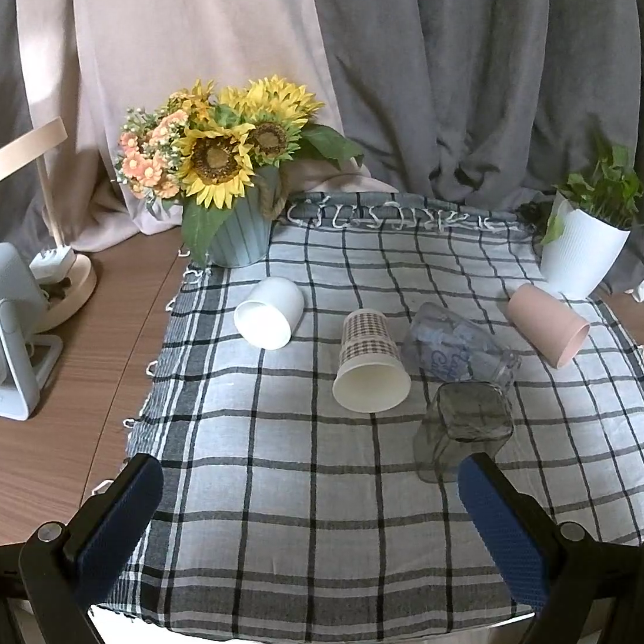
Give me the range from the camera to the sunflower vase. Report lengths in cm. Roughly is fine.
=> approx. 48 centimeters
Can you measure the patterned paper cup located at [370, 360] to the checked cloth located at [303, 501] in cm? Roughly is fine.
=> approx. 14 centimeters
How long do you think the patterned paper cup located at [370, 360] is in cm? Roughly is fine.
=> approx. 10 centimeters
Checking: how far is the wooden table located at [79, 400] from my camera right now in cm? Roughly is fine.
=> approx. 38 centimeters
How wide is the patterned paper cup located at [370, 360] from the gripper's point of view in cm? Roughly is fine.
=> approx. 6 centimeters
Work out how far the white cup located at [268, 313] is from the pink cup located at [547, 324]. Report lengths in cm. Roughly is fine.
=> approx. 34 centimeters
